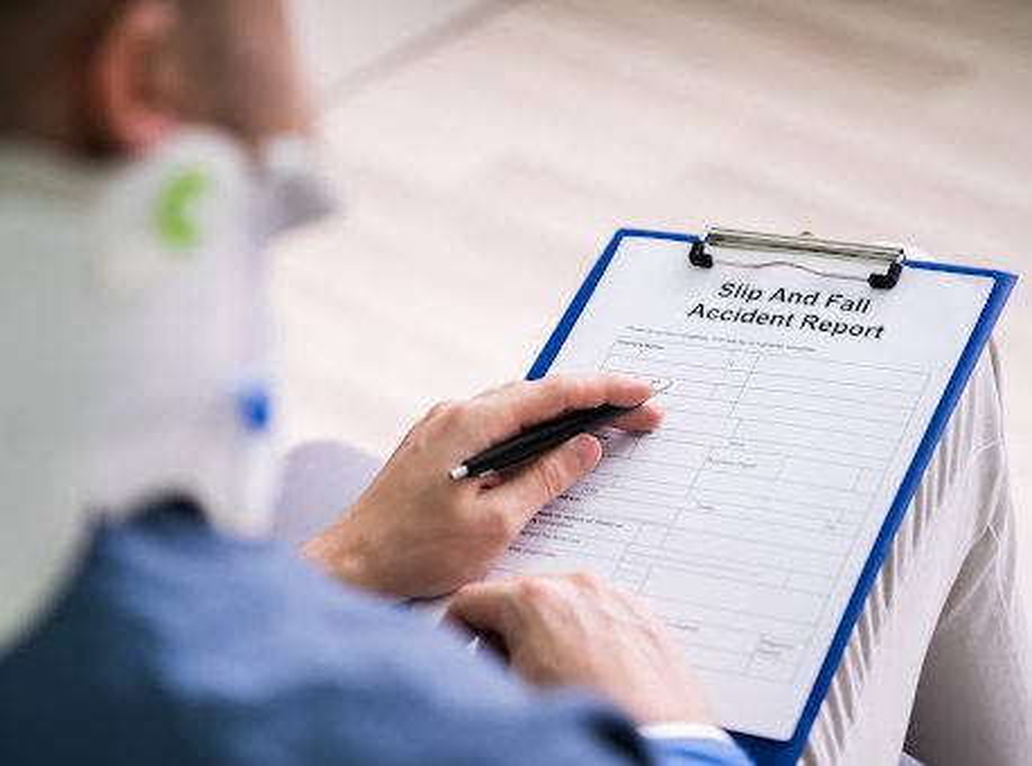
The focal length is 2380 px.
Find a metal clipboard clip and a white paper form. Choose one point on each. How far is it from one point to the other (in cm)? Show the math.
Metal clipboard clip: at (803, 248), depth ≈ 139.7 cm
White paper form: at (751, 456), depth ≈ 128.8 cm
Offset across the image ≈ 12.5 cm
Depth offset = 139.7 − 128.8 = 10.9 cm
Straight-line distance = √(offset across the image² + depth offset²) = √(12.5² + 10.9²) = 16.6 cm
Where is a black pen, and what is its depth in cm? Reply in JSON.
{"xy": [546, 438], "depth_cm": 128.5}
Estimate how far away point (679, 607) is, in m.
1.219
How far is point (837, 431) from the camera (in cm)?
128.6
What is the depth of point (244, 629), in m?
0.920
